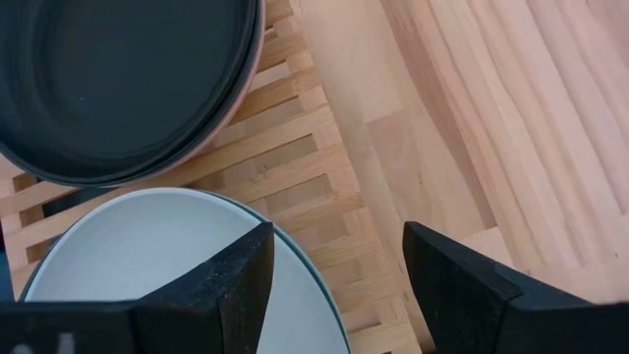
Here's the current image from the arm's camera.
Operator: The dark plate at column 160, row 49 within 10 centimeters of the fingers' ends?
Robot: No.
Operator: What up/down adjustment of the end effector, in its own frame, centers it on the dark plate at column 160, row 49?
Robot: Up by 6.2 centimeters.
